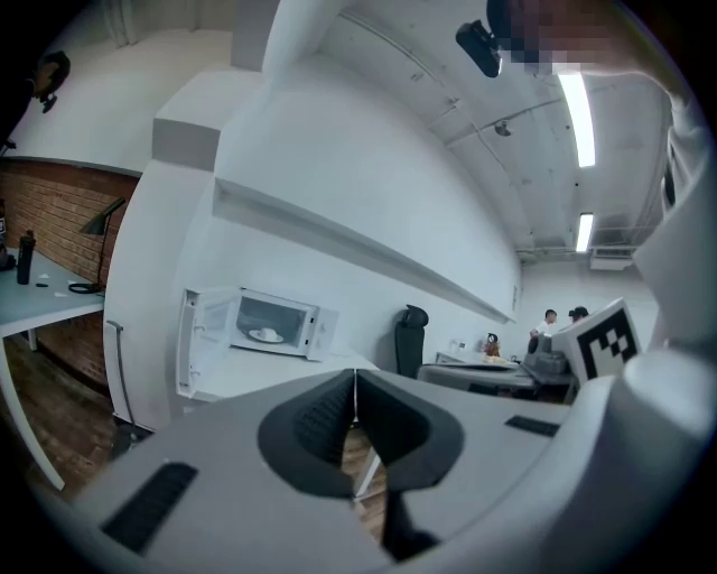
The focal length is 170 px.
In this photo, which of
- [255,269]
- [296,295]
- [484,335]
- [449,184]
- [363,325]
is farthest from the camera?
[484,335]

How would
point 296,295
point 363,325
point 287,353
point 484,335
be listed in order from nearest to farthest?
point 287,353
point 296,295
point 363,325
point 484,335

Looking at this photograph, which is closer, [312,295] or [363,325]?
[312,295]

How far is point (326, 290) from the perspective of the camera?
104.9 cm

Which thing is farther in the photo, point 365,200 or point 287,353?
point 365,200

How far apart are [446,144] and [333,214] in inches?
73.24

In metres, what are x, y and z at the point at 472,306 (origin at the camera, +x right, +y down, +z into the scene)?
(1.582, 0.289, 2.083)

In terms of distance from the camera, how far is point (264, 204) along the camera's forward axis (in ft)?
2.692

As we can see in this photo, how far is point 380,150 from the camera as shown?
103.3cm

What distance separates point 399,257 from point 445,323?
1.036 metres

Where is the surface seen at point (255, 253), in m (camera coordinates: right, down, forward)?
(-0.559, -0.175, 0.835)

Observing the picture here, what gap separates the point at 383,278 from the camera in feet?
4.169

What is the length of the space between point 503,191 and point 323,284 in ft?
9.402

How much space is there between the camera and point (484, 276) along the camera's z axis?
6.319 ft

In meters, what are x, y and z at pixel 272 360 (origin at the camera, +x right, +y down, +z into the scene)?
(-0.342, 0.299, 0.603)

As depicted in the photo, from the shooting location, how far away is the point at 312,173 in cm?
80.4

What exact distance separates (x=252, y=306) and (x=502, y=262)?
11.380 feet

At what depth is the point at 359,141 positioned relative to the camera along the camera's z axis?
3.088 ft

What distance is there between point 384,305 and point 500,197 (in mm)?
2606

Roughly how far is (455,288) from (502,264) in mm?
1640

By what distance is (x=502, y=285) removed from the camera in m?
2.412

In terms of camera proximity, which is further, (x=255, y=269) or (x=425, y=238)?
(x=425, y=238)

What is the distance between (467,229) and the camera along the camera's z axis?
65.48 inches
